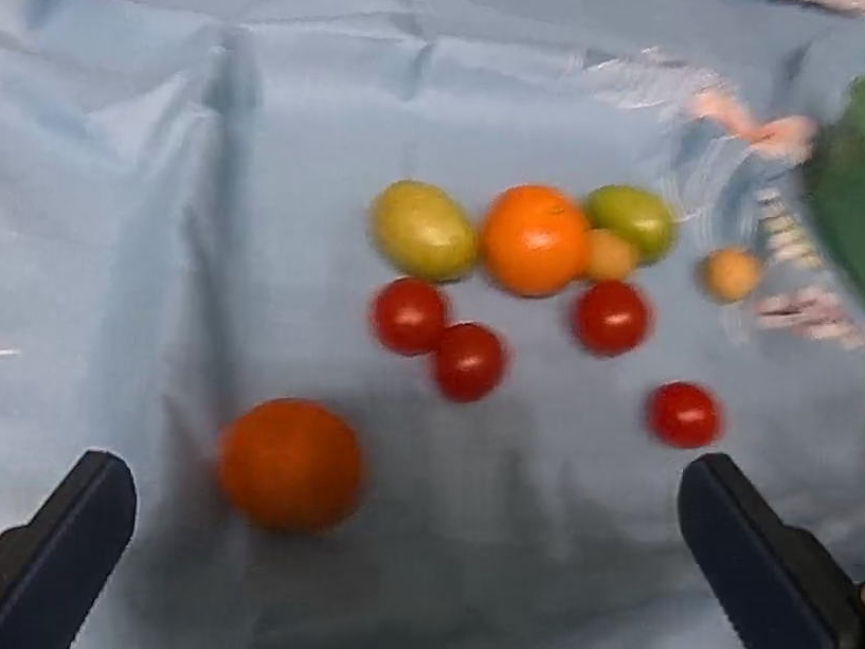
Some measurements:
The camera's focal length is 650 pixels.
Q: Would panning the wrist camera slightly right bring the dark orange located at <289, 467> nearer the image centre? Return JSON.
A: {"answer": "no"}
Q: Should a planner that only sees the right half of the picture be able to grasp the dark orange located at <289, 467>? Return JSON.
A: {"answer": "no"}
